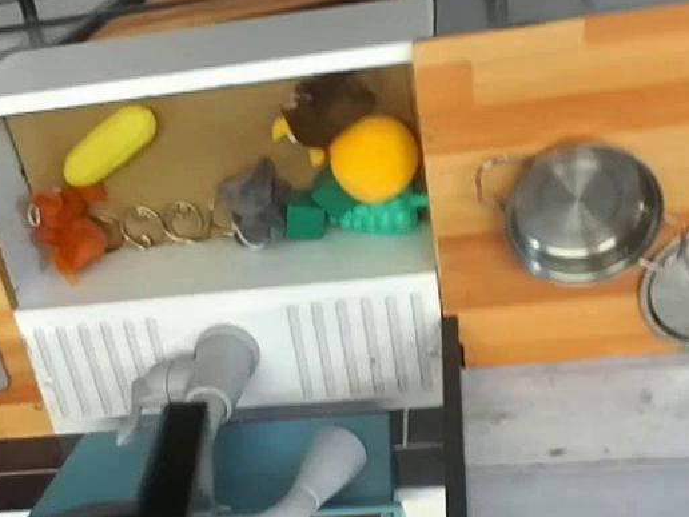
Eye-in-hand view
Which is closer to where the photo was taken from, the spot at pixel (196,498) or the spot at pixel (454,213)? Answer in JSON. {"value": "spot at pixel (196,498)"}
camera to the spot at pixel (23,190) distance pls
(in inches) Answer in JSON. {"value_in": 28.9}
Please tell me the depth of the spot at pixel (581,317) as seen from the camera. (in inches) Answer in JSON. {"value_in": 26.8}
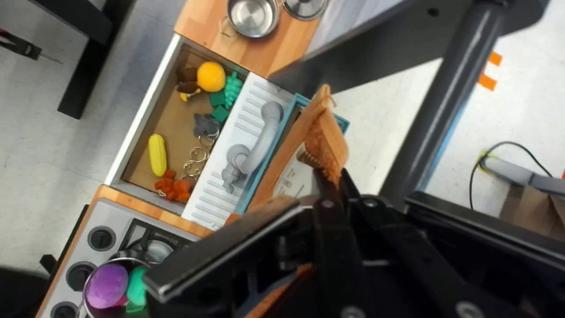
Which is closer to where the photo was taken from, the towel located at (326,136) or the spot at pixel (540,172)? Answer in JSON. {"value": "towel located at (326,136)"}
camera to the spot at pixel (303,107) distance pls
(in inches) Answer in JSON. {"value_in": 20.0}
Please tell me the depth of the railing located at (446,101) as seen from the camera. (in inches) Answer in JSON. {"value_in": 7.1}
